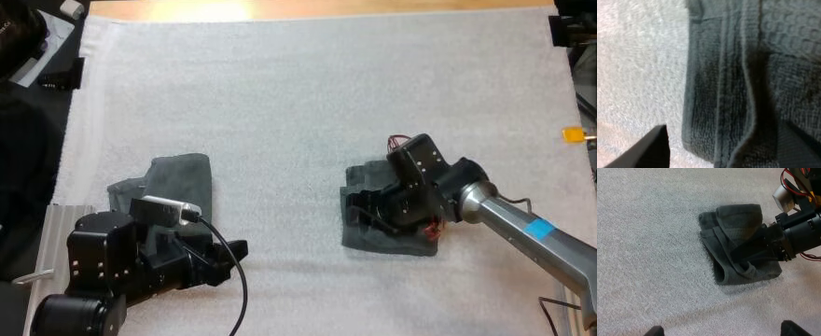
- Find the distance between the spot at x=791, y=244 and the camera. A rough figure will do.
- About 31 centimeters.
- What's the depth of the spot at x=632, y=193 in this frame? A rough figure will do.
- About 33 centimeters.
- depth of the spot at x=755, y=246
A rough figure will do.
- About 30 centimeters.
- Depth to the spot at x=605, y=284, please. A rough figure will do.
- About 26 centimeters.
